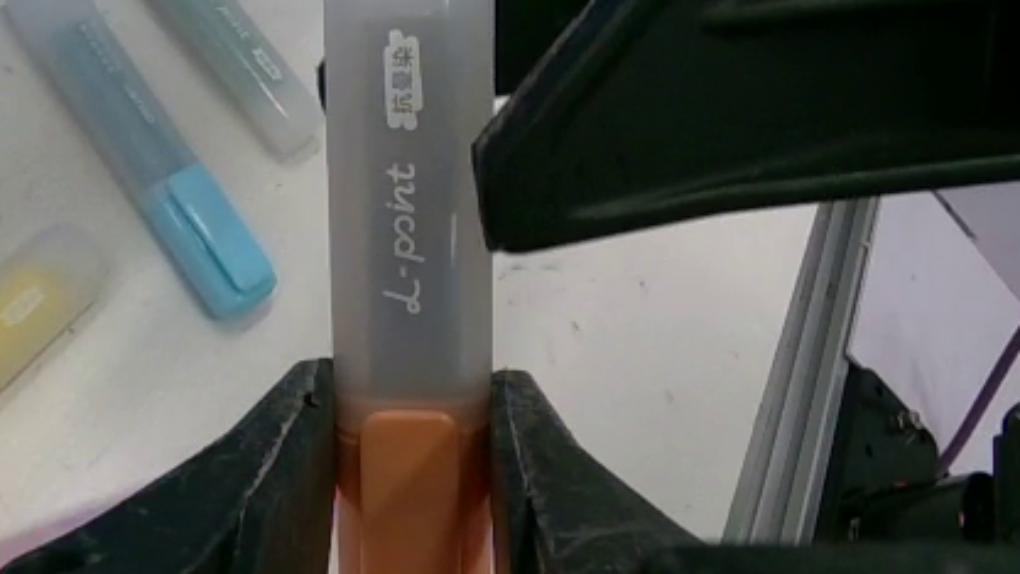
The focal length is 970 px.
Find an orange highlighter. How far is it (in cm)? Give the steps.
Pixel: (403, 150)
Edge pixels: (332, 313), (491, 313)
Apparent size = 491 − 332 = 159 px
True size ≈ 2.3 cm
Distance from the camera = focal length × true size / apparent size = 970 × 2.3 / 159 = 14.0 cm
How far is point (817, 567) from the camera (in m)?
0.034
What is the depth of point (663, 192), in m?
0.114
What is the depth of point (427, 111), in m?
0.133
